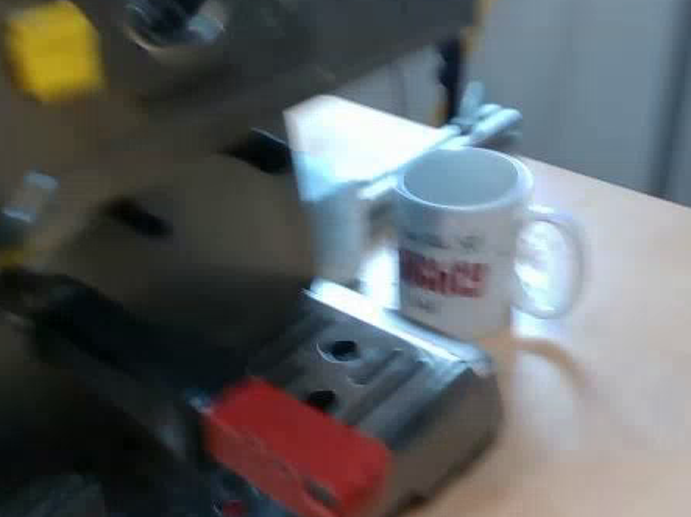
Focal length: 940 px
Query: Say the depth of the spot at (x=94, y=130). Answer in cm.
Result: Estimated at 27 centimeters.
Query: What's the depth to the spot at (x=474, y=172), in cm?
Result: I'd say 60 centimeters.
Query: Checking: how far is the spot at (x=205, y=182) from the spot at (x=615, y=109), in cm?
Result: The distance is about 123 centimeters.
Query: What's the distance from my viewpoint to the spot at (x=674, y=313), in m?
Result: That's 0.60 meters.
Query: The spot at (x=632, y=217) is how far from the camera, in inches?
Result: 28 inches, roughly.
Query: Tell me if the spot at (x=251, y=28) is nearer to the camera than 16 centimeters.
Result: No.
